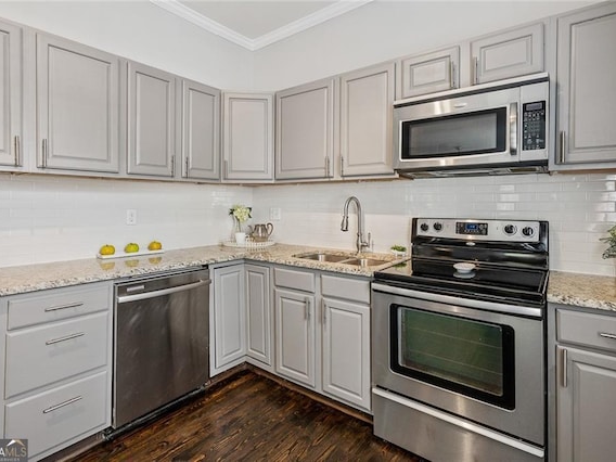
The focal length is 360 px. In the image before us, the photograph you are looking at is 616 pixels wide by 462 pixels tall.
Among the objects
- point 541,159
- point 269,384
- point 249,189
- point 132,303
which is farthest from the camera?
point 249,189

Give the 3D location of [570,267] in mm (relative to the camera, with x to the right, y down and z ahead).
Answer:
(1447, 200, 1975)

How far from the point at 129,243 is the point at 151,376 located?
1005mm

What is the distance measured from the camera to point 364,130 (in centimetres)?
241

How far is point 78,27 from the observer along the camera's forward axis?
234 centimetres

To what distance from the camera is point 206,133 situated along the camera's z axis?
2788mm

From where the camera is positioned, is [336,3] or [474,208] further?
[336,3]

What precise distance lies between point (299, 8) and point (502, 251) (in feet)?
8.00

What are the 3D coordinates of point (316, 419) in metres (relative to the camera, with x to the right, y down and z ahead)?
(0.05, 1.16, 2.20)

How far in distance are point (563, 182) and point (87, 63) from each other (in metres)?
2.79

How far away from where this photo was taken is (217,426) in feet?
6.90

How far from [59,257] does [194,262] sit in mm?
846

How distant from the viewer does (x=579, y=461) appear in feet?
4.83

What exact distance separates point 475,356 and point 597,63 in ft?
4.80

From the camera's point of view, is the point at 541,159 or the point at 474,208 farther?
the point at 474,208

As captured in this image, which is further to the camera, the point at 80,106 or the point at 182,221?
the point at 182,221

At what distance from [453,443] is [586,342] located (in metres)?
0.77

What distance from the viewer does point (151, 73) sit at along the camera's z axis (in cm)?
239

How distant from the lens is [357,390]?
2.12 m

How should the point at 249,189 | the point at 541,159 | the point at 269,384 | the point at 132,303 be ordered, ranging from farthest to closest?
the point at 249,189, the point at 269,384, the point at 132,303, the point at 541,159

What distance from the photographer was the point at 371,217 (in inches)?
108

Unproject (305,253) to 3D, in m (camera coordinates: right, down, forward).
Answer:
(-0.02, 0.17, 2.79)

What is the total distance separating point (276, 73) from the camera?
3418mm
